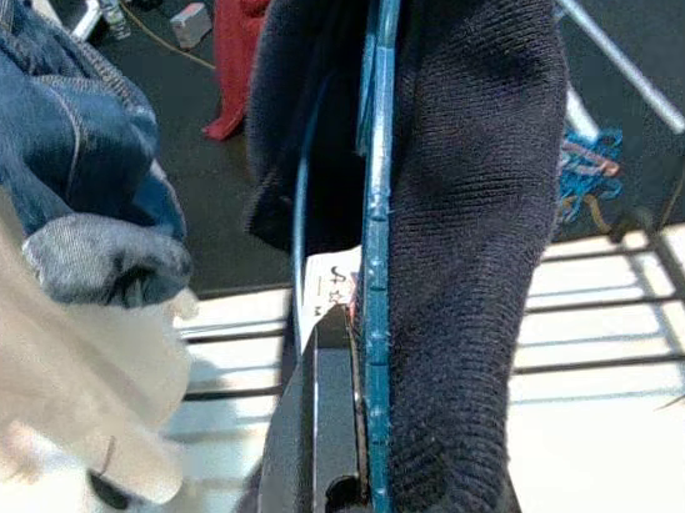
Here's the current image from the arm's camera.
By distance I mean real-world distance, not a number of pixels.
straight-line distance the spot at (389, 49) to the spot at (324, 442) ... 8.2 centimeters
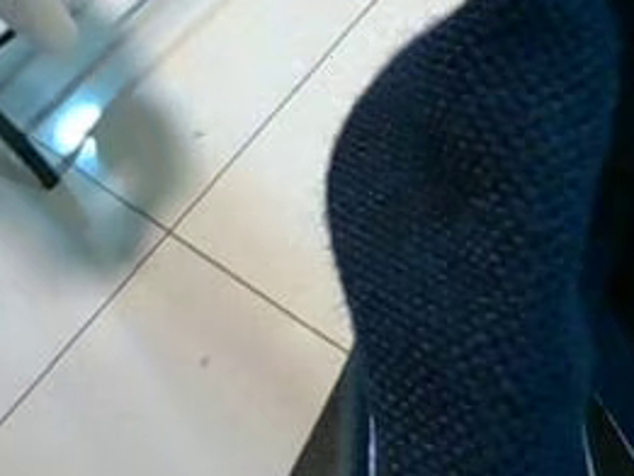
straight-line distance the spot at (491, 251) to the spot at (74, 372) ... 113.0 centimeters
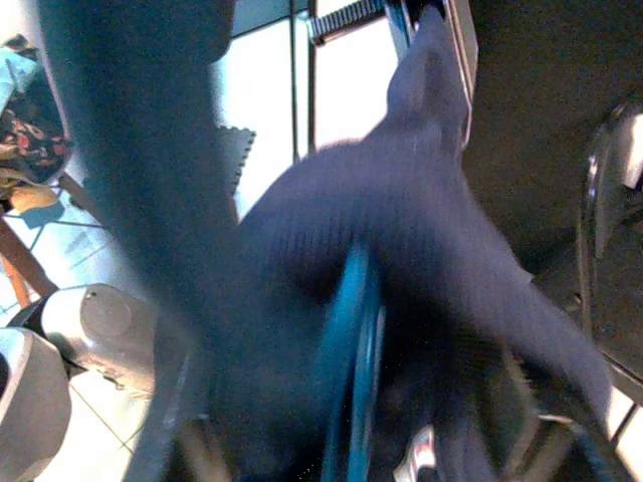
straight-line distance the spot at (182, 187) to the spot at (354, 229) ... 2.8 centimeters
